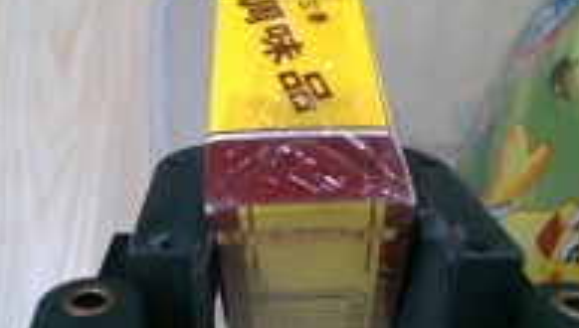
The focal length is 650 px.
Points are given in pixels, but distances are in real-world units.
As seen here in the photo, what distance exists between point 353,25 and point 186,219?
0.130ft

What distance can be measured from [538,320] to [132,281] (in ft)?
0.143

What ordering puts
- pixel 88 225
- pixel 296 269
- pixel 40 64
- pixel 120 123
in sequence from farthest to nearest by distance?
pixel 40 64 → pixel 120 123 → pixel 88 225 → pixel 296 269

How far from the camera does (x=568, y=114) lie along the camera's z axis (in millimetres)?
126

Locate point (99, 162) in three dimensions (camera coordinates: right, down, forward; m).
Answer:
(-0.073, -0.001, 0.244)

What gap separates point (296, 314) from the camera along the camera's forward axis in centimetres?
9.0

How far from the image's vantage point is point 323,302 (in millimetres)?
89

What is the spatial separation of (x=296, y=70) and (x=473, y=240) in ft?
0.109

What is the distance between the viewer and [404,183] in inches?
3.13

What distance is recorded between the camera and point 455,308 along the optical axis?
3.01 inches

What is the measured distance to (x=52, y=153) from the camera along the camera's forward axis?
24.8 centimetres

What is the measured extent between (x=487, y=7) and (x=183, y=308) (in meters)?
0.158

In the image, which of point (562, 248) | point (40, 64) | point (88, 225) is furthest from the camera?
point (40, 64)

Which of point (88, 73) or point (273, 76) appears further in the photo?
point (88, 73)

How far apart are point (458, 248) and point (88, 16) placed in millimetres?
253

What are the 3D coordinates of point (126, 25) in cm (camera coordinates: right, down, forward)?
(-7.3, -6.3, 28.5)

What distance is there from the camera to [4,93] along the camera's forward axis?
26.6 centimetres

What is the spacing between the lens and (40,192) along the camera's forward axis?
0.238 metres

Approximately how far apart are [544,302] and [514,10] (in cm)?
15.0

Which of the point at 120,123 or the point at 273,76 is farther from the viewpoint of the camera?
the point at 120,123

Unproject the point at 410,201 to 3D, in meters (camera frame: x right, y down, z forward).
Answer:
(0.014, 0.004, 0.078)

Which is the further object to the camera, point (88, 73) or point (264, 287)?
point (88, 73)

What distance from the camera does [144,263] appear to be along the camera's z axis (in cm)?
7.3
